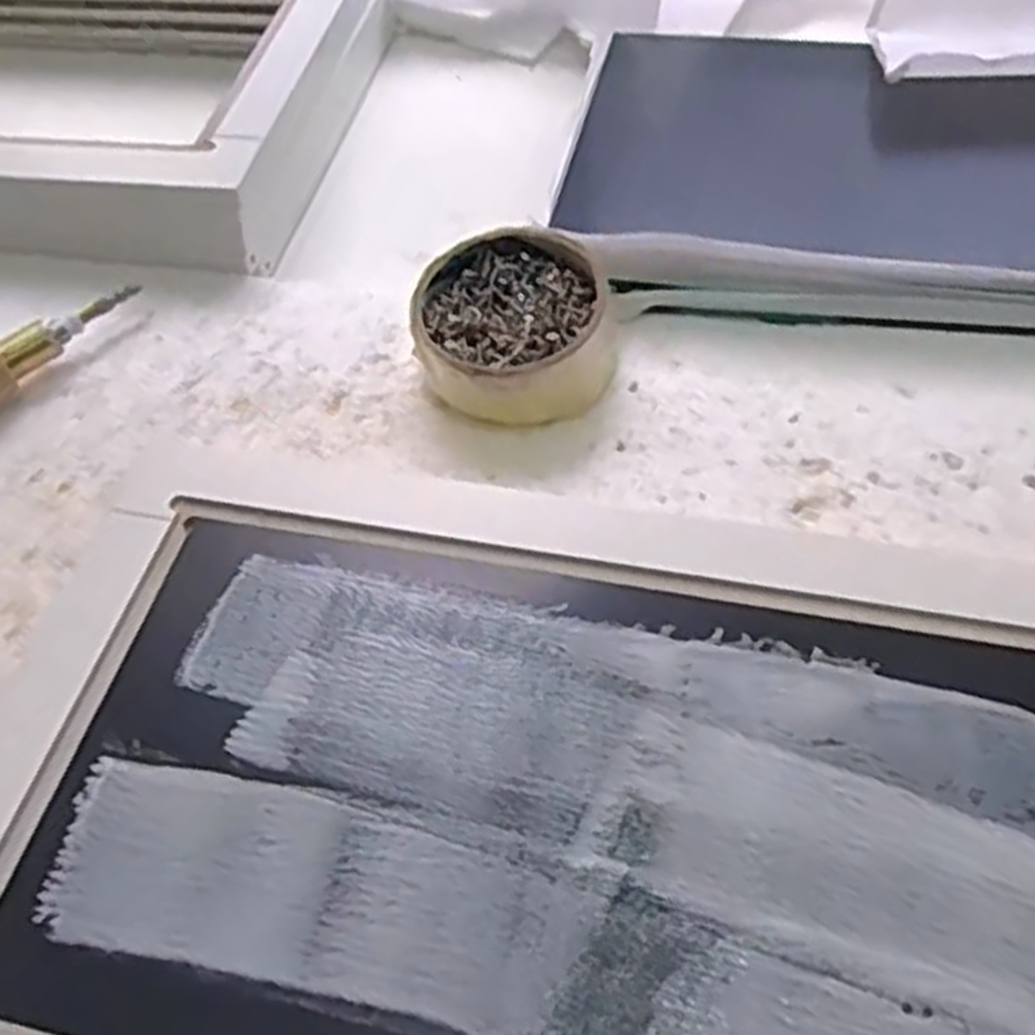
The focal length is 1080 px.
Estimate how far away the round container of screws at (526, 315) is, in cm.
46.2
